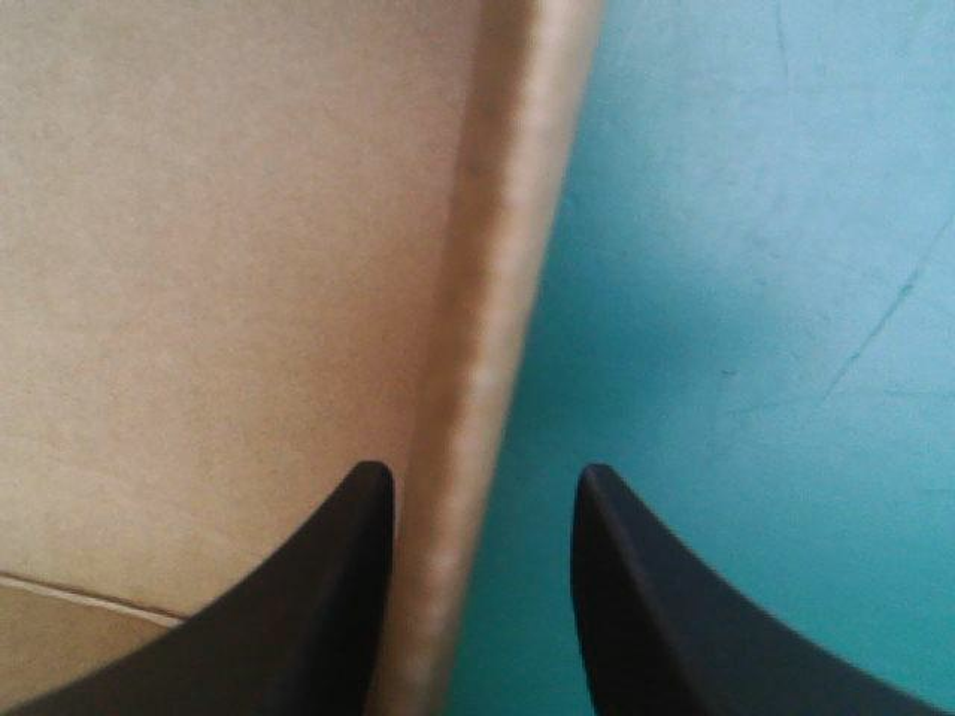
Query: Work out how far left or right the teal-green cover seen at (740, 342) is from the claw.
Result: 51 mm to the right
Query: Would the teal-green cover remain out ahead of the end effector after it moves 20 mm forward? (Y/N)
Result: Y
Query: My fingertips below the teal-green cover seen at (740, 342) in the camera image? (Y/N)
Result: Y
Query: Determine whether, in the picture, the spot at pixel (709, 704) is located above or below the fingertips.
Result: below
